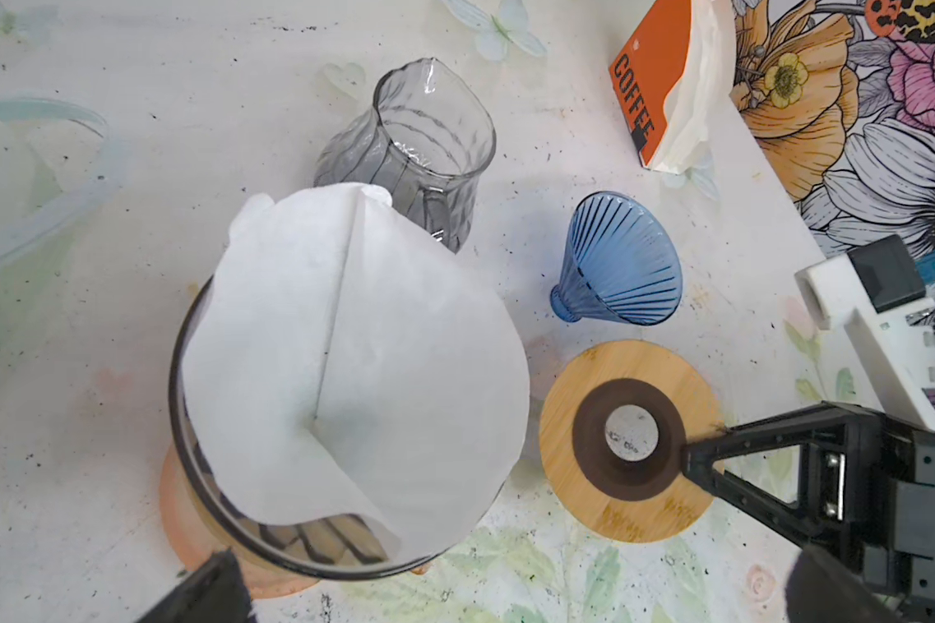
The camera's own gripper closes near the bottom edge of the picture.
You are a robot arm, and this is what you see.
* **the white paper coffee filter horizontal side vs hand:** left
